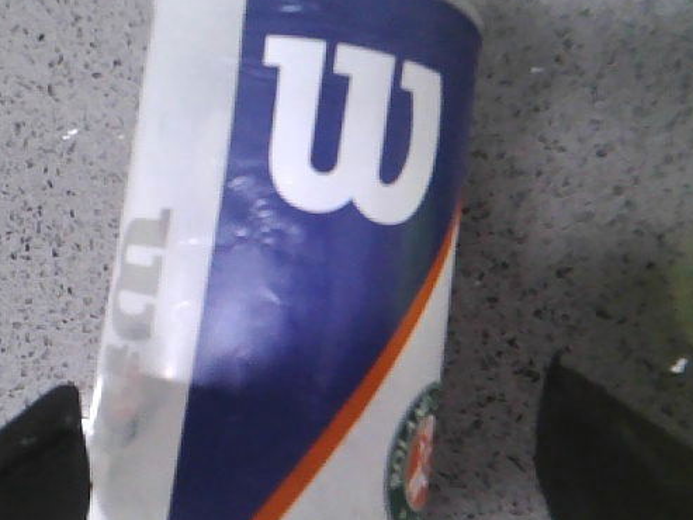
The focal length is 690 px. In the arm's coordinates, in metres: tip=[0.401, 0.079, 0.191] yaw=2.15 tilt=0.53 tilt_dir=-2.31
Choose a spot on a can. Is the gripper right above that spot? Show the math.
Can: pixel (264, 405)
Going straight down, the gripper lands at: (319, 426)
Error right in the picture ≈ -0.009 m
Error up in the picture ≈ 0.004 m
Picture right, in the arm's axes = (cos(yaw), sin(yaw)) = (cos(2.15), sin(2.15)) = (-0.547, 0.837)
Picture up, in the arm's axes = (-sin(yaw), cos(yaw)) = (-0.837, -0.547)
Move = error right · picture right + error up · picture up = -0.009 · (-0.547, 0.837) + 0.004 · (-0.837, -0.547) = (0.002, -0.010) m
Target = tip + move = (0.401, 0.079) + (0.002, -0.010) = (0.403, 0.069) m
Distance to move = √(0.002² + (-0.010)²) = 0.010 m
Lined up (within 0.02 m)? 0.010 < 0.02, so yes
